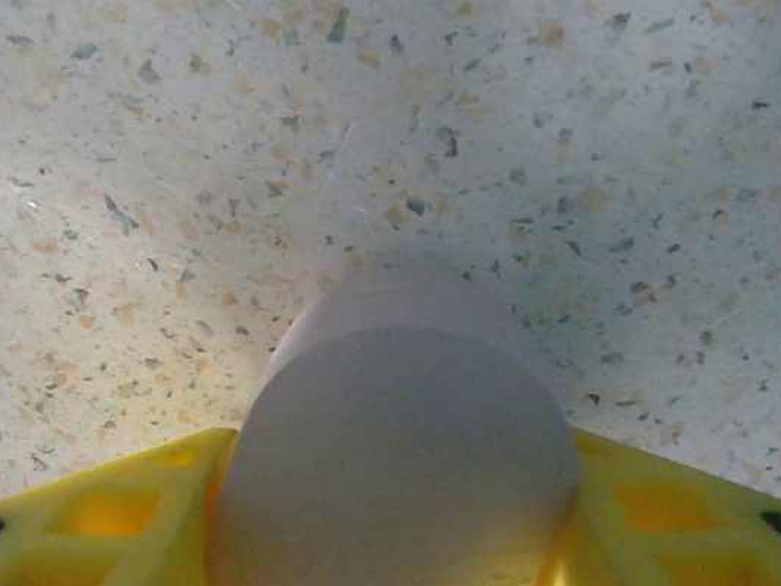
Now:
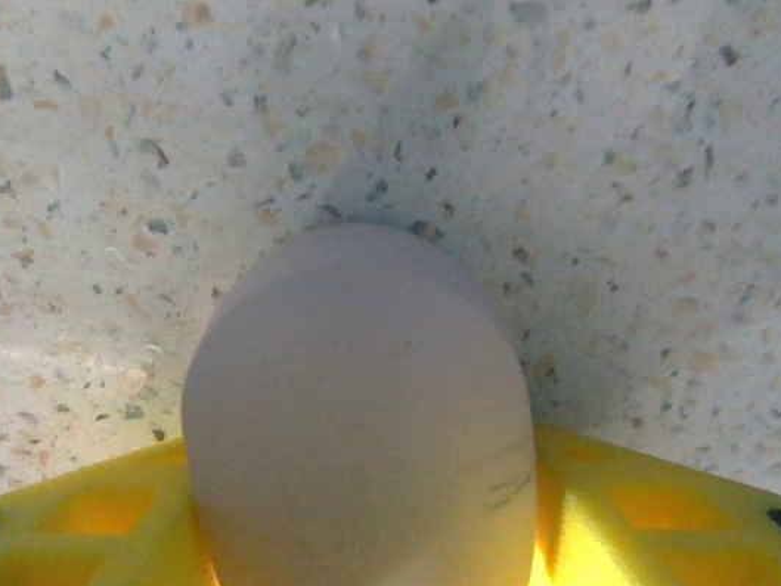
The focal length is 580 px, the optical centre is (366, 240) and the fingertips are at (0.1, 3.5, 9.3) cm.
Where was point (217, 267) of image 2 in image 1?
[450, 259]
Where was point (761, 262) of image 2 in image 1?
out of view
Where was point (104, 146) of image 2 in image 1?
[405, 119]
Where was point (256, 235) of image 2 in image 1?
[499, 244]
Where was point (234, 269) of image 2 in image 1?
[465, 264]
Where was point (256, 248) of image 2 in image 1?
[493, 255]
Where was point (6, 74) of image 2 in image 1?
[347, 19]
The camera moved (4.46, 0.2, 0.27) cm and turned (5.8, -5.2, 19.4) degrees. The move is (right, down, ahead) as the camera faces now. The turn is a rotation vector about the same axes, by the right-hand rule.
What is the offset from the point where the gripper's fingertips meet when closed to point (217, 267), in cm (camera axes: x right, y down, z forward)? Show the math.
Match in image 1: (450, 259)
Lens distortion: small
Corrected for the turn = (450, 259) rotated by (-5.8, 5.2, -19.4) degrees = (516, 279)
Disparity in x = 516 - 217 = 299 px
Pixels from centre = 516 - 366 = 150 px
Depth = (focal length × move right - pixels from centre × move ahead) / disparity = (580 × 4.46 - 150 × 0.27) / 299 = (2586.8 - 40.5) / 299 = 2546.3 / 299 = 8.5 cm
Right of the camera = (x - centre x) × depth / focal length = (217 - 366) × 8.5 / 580 = -2.2 cm
Down from the camera = (y - centre y) × depth / focal length = (267 - 240) × 8.5 / 580 = 0.4 cm
Offset = (right, down, depth) - fingertips = (-2.2, 0.4, 8.5) - (0.1, 3.5, 9.3) = (-2.3, -3.1, -0.8) cm
Between the fingers? no
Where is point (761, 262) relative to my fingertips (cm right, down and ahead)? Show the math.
Match in image 1: out of view, so can't triangulate
Depth ≈ 8.4 cm
Right of the camera = (x - centre x) × depth / focal length = (761 - 366) × 8.4 / 580 = 5.7 cm
Down from the camera = (y - centre y) × depth / focal length = (262 - 240) × 8.4 / 580 = 0.3 cm
Offset = (right, down, depth) - fingertips = (5.7, 0.3, 8.4) - (0.1, 3.5, 9.3) = (5.6, -3.2, -0.9) cm
Between the fingers? no
